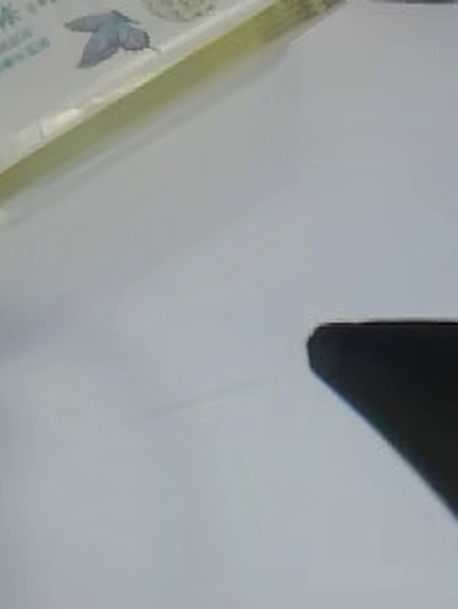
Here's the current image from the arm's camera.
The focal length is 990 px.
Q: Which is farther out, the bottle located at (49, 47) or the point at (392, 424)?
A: The bottle located at (49, 47).
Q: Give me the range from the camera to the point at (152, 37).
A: About 25.3 centimeters.
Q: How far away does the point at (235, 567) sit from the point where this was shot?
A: About 33.4 centimeters.
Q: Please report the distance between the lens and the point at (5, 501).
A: About 31.5 centimeters.
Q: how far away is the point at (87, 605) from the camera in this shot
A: About 32.4 centimeters.
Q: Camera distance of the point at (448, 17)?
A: About 33.6 centimeters.
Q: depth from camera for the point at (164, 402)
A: About 32.4 centimeters.
